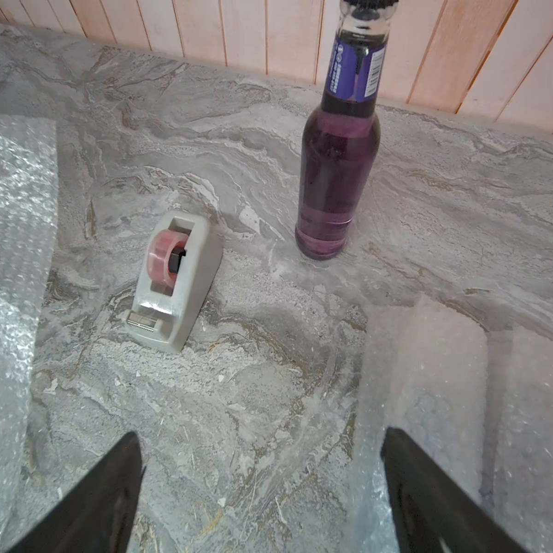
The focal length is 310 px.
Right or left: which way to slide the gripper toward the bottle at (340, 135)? right
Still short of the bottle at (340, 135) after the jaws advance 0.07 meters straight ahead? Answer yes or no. Yes.
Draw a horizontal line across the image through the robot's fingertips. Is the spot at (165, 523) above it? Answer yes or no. No.
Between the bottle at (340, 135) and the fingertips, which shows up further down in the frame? The fingertips.
